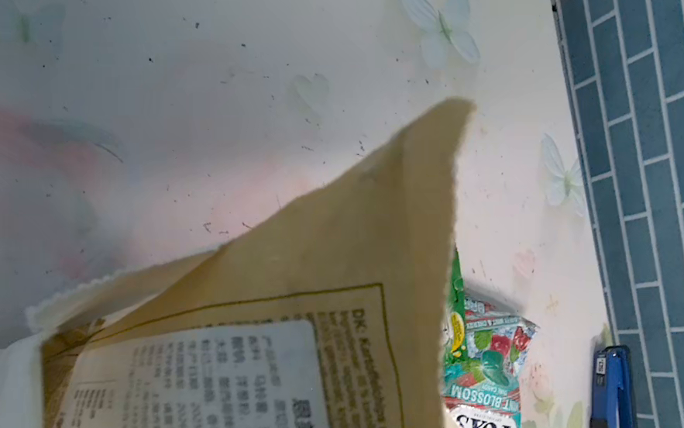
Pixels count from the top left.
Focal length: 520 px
Say the depth of the spot at pixel (x=623, y=40).
Answer:
27.4in.
Which lies at a shorter distance from the camera: the spot at pixel (x=354, y=67) or the spot at pixel (x=658, y=65)?
Answer:
The spot at pixel (x=354, y=67).
the spot at pixel (x=157, y=1) or the spot at pixel (x=546, y=48) nearer to camera
Answer:
The spot at pixel (x=157, y=1).
Range to the spot at pixel (x=579, y=259)?
Answer:
25.5in.
How much is the distance from the spot at pixel (x=354, y=67) to the spot at pixel (x=623, y=40)?
Answer:
16.4in.
In this picture, how far from the camera is the spot at pixel (x=675, y=357)?
Answer:
25.6in.
